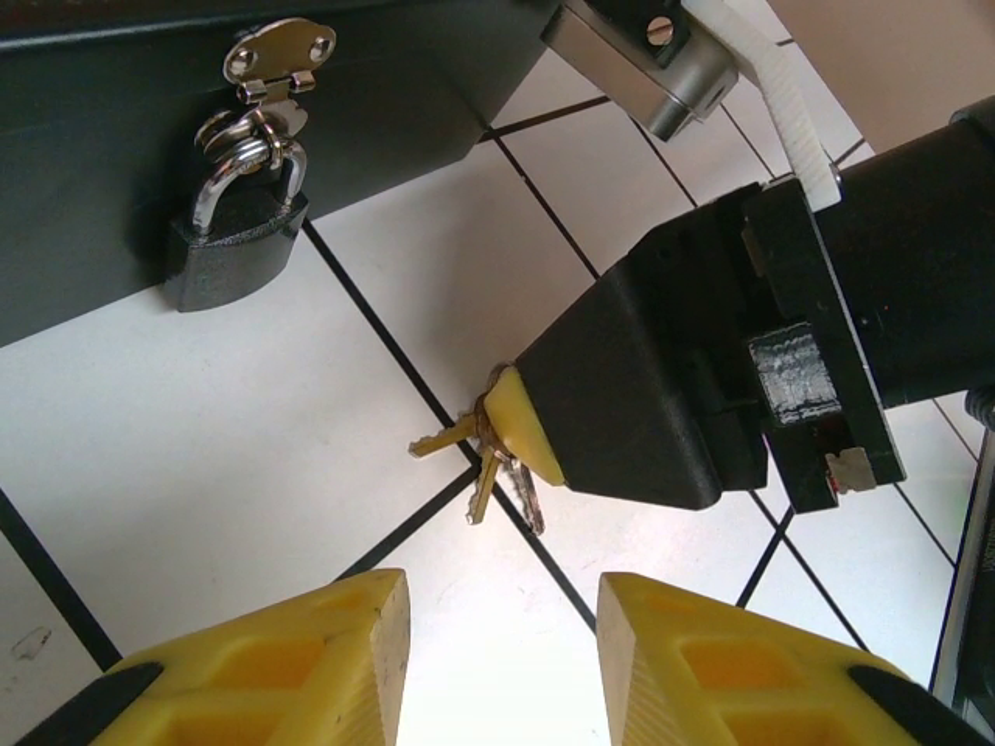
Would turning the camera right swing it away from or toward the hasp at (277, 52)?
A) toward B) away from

B) away from

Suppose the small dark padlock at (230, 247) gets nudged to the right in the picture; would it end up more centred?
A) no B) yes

B) yes

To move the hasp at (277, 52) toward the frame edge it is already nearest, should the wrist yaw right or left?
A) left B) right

B) right

